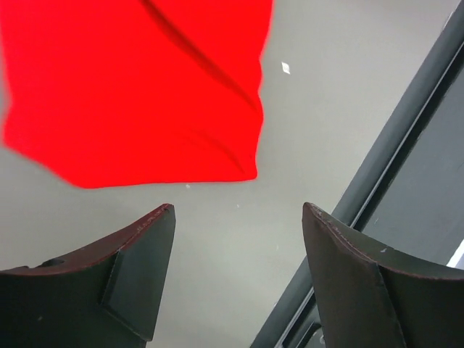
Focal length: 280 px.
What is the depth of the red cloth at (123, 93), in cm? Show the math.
True size ~ 19.9 cm
Endpoints: (9, 93), (257, 93)
Size in pixels = 257 - 9 = 248 px
Distance from the camera = focal length * true size / size in pixels = 280 * 19.9 / 248 = 22.5 cm
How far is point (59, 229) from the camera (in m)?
0.248
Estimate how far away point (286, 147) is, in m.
0.267
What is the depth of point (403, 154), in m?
0.289
